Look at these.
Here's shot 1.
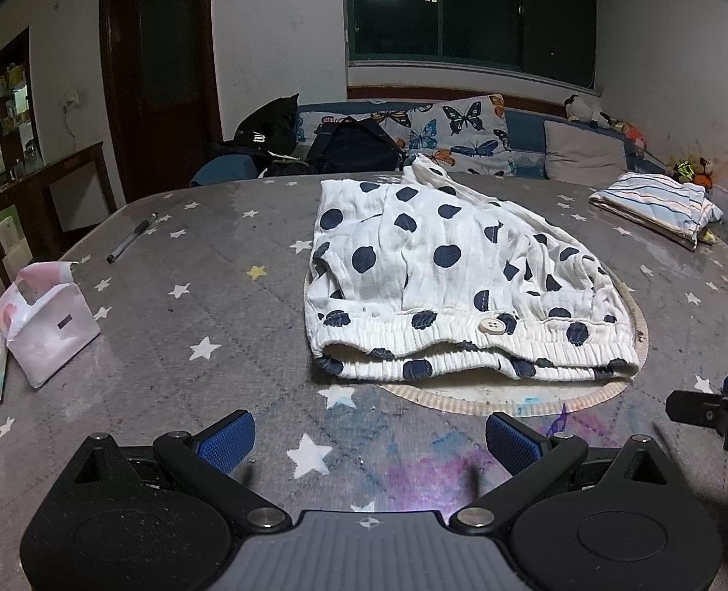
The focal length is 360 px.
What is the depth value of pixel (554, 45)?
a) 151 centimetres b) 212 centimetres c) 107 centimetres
b) 212 centimetres
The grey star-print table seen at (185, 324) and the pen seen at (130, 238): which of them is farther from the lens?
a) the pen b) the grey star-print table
a) the pen
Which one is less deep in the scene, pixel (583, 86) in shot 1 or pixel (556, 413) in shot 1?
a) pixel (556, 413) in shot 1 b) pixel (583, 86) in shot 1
a) pixel (556, 413) in shot 1
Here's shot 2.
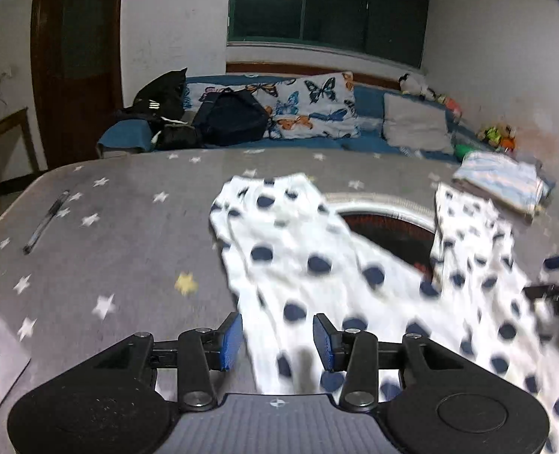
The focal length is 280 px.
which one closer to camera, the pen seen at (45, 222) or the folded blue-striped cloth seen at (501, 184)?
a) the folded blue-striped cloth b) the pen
b) the pen
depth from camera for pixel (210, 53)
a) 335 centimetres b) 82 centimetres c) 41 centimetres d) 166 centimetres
d) 166 centimetres
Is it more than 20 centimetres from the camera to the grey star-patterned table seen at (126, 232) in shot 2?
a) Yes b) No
a) Yes
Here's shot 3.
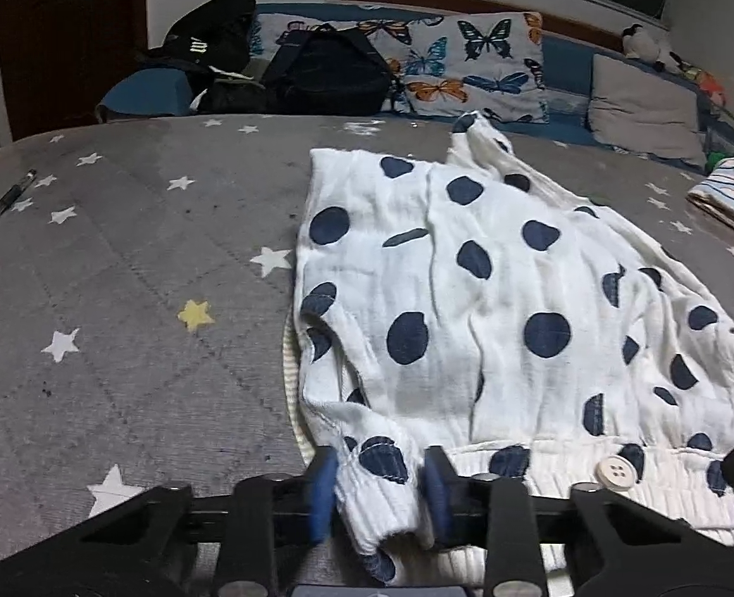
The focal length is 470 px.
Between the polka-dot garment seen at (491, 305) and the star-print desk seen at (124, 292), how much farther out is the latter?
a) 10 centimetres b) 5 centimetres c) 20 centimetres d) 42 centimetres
b) 5 centimetres
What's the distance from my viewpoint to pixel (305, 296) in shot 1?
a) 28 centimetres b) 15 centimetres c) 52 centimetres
a) 28 centimetres
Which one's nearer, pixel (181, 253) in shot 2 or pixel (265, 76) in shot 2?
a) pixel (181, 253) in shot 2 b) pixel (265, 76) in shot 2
a) pixel (181, 253) in shot 2
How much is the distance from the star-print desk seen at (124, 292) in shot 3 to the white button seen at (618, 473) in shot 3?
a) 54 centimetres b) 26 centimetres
b) 26 centimetres
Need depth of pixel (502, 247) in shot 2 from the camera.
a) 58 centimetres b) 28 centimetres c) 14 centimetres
b) 28 centimetres
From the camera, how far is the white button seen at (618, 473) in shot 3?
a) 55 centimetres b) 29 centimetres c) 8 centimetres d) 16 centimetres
d) 16 centimetres
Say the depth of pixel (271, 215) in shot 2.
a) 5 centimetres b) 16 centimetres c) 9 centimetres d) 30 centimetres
d) 30 centimetres
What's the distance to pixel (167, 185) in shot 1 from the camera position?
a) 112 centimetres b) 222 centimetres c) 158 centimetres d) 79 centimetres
b) 222 centimetres
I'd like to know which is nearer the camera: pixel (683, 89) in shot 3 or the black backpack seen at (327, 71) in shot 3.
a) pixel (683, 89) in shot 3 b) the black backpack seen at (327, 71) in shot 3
b) the black backpack seen at (327, 71) in shot 3
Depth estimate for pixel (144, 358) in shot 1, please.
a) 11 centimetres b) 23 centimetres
b) 23 centimetres
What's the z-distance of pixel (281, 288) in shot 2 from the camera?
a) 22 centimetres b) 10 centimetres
a) 22 centimetres
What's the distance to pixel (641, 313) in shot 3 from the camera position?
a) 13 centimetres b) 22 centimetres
b) 22 centimetres
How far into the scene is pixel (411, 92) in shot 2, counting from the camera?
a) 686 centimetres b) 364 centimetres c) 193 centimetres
c) 193 centimetres
